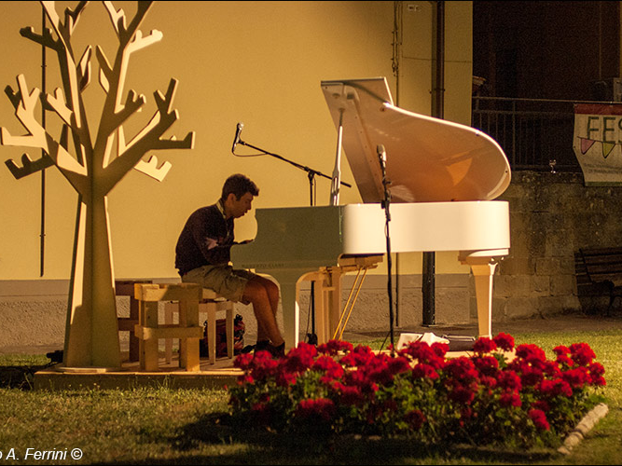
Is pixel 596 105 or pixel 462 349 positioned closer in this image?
pixel 462 349

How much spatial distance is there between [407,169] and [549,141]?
33.2ft

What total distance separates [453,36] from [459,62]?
28cm

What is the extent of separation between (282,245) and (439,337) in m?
2.04

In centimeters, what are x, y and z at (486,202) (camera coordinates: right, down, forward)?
(103, -18, 1015)

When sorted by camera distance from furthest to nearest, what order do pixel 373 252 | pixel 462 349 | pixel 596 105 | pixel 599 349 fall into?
pixel 596 105 → pixel 599 349 → pixel 462 349 → pixel 373 252

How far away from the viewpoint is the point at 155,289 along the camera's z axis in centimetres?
985

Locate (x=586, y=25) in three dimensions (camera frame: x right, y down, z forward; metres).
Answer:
(3.73, -2.82, 23.47)

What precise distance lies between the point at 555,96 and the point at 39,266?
11575 mm

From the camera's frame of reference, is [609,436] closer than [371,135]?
Yes

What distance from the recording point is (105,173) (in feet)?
32.8

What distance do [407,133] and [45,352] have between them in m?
4.20

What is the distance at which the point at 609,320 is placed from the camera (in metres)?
16.3

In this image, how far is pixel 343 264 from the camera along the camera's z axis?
34.6 feet

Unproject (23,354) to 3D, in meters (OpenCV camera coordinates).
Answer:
(-2.13, 0.90, 12.84)

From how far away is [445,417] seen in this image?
7501mm

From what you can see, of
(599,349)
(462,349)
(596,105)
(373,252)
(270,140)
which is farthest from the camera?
(596,105)

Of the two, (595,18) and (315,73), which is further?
(595,18)

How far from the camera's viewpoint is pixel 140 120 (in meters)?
15.5

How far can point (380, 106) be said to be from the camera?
986 cm

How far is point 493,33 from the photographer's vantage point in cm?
2686

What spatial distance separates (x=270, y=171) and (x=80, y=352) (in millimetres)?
6710

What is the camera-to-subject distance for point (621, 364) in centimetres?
1161
